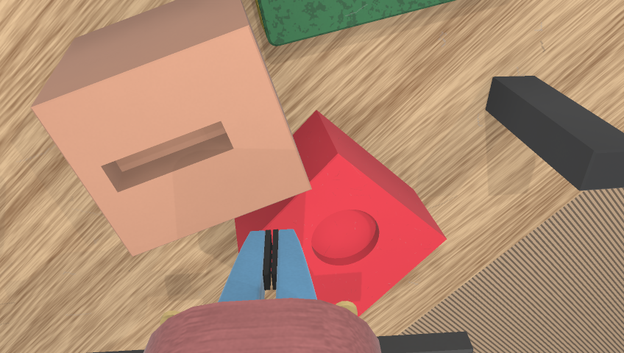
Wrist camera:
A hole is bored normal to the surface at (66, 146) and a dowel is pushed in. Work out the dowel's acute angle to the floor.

90°.

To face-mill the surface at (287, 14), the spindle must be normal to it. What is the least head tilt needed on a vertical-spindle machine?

0°.

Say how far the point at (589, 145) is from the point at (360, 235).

10.0 centimetres.

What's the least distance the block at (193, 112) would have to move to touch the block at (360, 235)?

1.2 centimetres.

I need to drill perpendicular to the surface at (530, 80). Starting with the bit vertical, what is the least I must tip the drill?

90°.

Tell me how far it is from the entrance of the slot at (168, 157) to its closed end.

1.3 centimetres.

